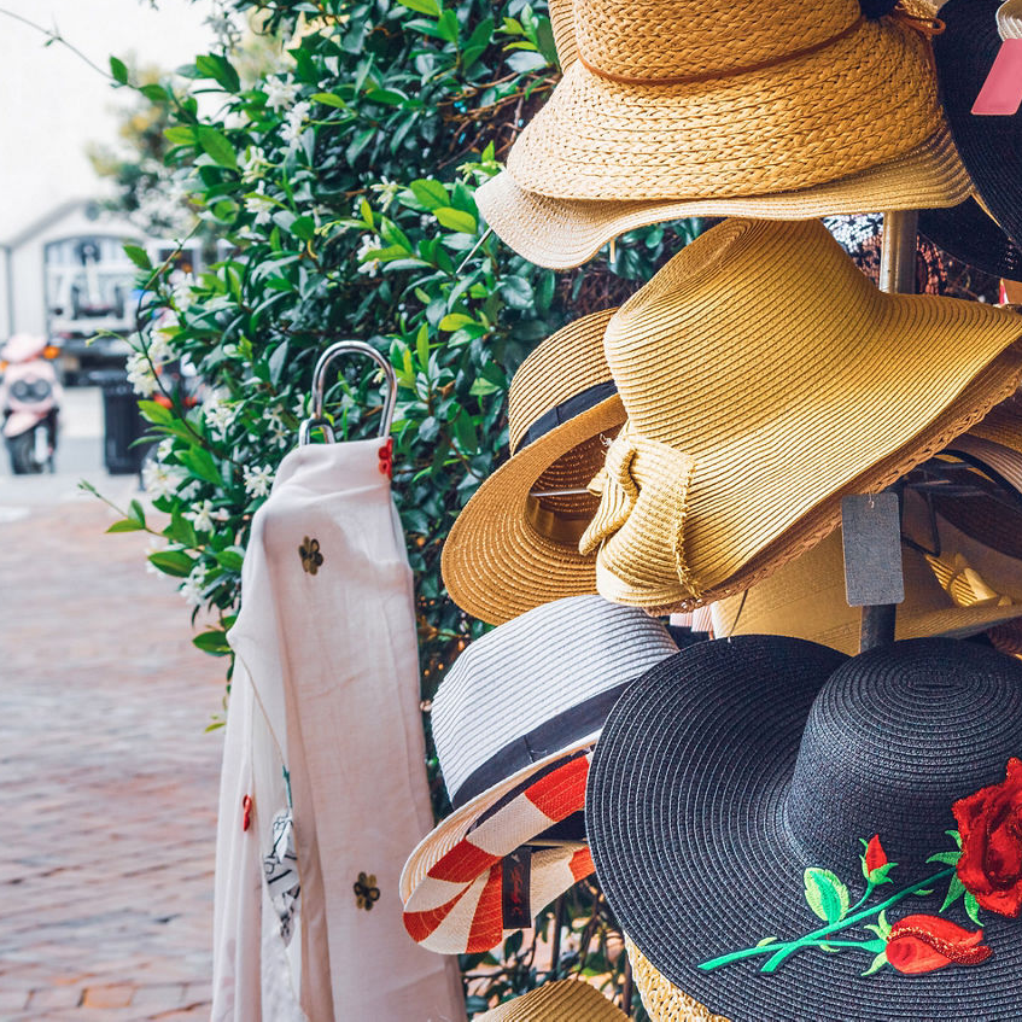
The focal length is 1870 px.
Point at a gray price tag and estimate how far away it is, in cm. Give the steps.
Location: (872, 549)
Opposite edges: (868, 494), (876, 605)
Apparent size = √((876 − 868)² + (605 − 494)²) = 111 px
Physical size ≈ 8.9 cm
Depth = focal length × physical size / apparent size = 1870 × 8.9 / 111 = 149.9 cm
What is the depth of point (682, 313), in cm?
151.0
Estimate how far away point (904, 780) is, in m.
1.38
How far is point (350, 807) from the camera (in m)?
1.92
